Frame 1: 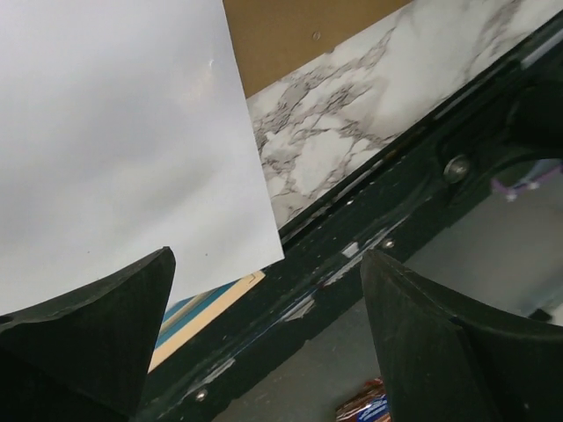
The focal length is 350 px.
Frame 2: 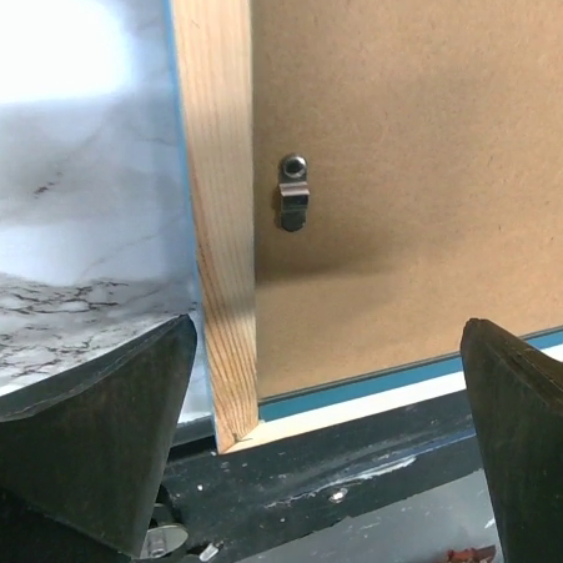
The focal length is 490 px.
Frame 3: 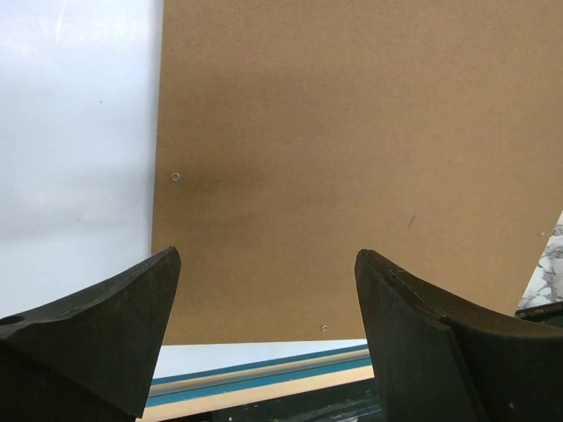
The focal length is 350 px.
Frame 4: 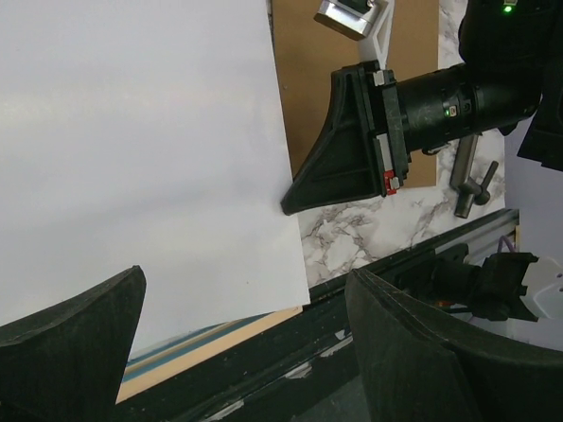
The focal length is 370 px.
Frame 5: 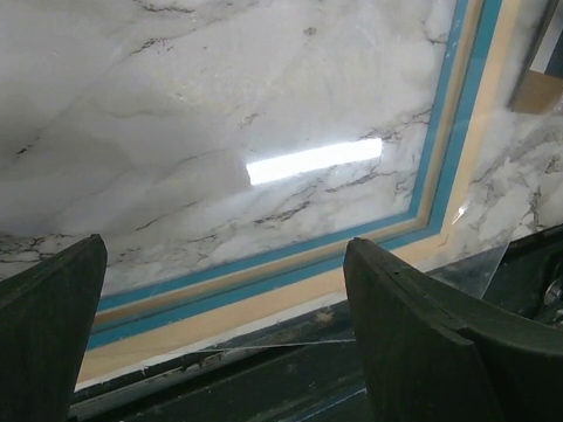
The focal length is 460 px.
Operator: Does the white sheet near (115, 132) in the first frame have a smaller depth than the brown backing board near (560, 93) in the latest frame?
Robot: yes
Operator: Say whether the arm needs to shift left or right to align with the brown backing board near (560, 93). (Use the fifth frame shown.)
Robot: right
